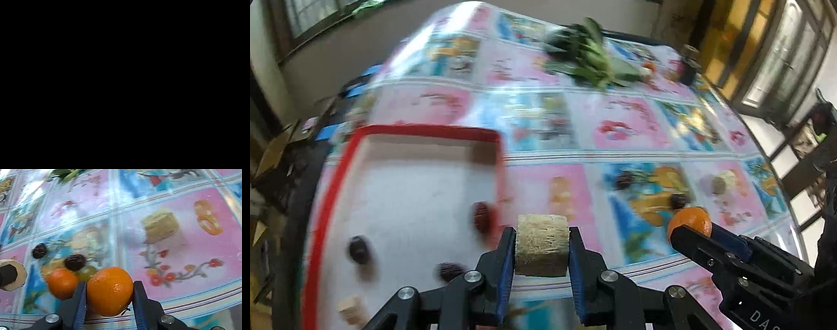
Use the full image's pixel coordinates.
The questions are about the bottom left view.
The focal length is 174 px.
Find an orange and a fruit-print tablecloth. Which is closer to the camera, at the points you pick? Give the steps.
Orange: at (110, 290), depth ≈ 10.5 cm
Fruit-print tablecloth: at (210, 240), depth ≈ 15.5 cm
Compare the depths: 10.5 < 15.5
Answer: orange
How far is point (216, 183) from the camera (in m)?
0.192
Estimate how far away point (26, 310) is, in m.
0.197
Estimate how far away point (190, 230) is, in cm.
17.3
